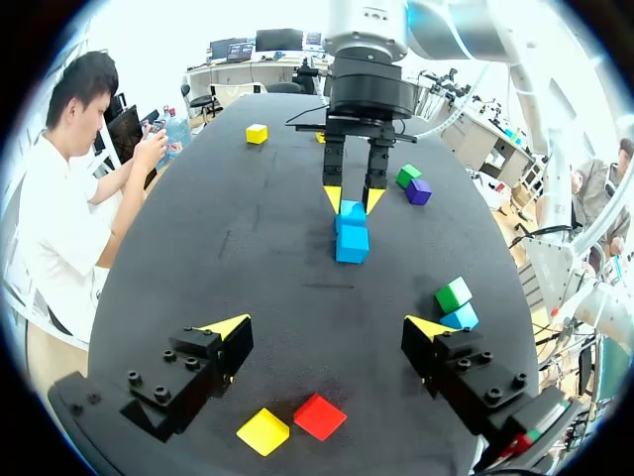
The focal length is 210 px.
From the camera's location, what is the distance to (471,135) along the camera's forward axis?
4.527 feet

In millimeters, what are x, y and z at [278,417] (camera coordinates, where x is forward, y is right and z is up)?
(135, -43, -158)

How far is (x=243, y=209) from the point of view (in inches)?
10.32

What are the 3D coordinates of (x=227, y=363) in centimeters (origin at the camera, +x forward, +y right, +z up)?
(7.3, -4.4, -5.3)

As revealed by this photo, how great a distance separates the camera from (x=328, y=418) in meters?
0.119

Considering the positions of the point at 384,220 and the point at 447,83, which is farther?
the point at 447,83

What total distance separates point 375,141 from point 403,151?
0.276m

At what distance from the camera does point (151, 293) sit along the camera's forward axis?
0.569ft

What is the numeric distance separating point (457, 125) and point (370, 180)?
2053 millimetres

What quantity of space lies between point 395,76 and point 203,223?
272mm

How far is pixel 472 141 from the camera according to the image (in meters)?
1.424

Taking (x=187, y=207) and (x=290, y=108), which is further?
(x=290, y=108)

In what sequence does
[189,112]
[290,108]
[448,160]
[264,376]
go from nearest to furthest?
[264,376]
[448,160]
[290,108]
[189,112]

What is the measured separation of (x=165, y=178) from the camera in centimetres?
28.1

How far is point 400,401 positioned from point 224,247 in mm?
258

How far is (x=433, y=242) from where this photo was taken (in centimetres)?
27.9

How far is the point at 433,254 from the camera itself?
266 millimetres

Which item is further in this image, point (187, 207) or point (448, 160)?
point (448, 160)

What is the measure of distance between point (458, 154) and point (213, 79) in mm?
3309

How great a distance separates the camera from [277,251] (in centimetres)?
23.5

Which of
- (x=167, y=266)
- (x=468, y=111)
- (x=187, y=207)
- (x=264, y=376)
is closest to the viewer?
(x=264, y=376)

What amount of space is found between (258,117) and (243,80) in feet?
9.188

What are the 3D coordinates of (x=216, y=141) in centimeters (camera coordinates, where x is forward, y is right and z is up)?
(36.0, -23.4, 21.5)
